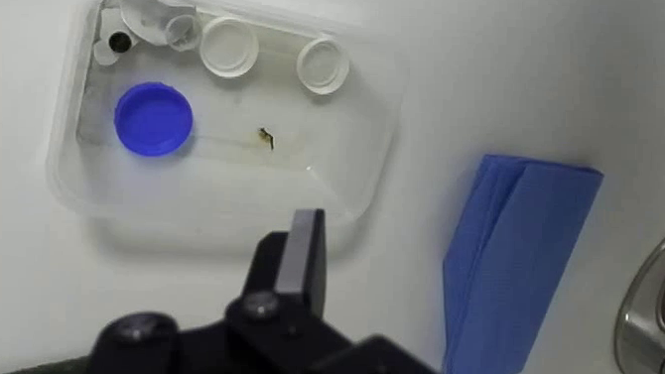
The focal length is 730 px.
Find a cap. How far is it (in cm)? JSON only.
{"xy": [154, 119], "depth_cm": 38.3}
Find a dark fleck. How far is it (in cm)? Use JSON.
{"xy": [266, 138], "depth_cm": 42.4}
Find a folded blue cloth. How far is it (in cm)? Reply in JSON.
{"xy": [517, 271], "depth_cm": 54.3}
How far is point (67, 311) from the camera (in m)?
0.408
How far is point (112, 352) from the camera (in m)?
0.104
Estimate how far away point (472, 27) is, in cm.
46.3
